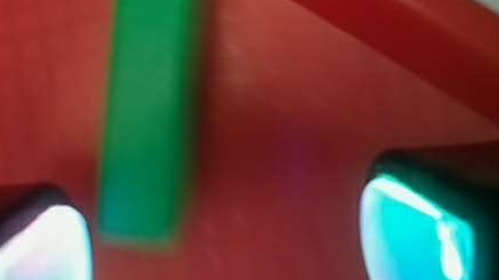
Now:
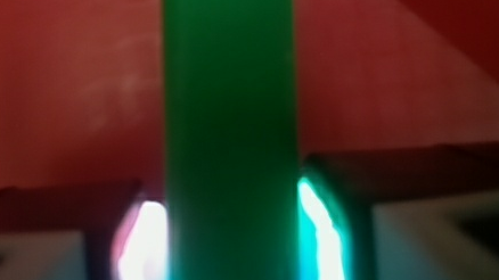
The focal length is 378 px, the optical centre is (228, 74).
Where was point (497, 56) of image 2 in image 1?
[371, 29]
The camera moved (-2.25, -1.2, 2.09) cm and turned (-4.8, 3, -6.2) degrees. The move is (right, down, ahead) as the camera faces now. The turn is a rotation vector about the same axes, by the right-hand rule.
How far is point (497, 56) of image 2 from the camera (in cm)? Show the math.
Match in image 1: (371, 29)
Lens distortion: too large to triangulate
Depth by eye ≈ 7.4 cm
